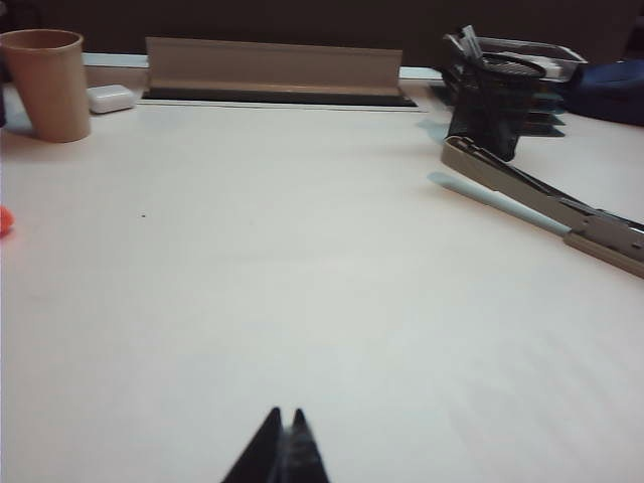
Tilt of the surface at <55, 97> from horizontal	83°
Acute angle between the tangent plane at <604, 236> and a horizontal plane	84°
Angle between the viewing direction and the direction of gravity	54°
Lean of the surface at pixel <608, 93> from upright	12°
